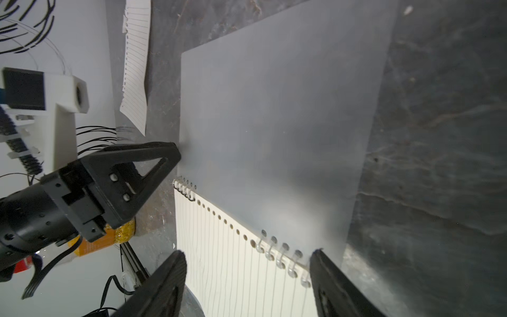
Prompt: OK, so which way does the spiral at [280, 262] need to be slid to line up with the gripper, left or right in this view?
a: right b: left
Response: b

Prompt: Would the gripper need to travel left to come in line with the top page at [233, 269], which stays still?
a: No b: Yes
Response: b

